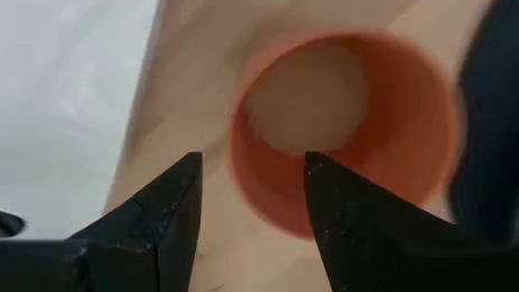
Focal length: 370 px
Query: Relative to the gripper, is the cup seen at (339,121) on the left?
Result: no
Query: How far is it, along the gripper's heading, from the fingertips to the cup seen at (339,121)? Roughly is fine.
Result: 117 mm
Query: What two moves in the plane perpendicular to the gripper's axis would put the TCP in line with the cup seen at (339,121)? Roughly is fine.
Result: 66 mm right, 35 mm down
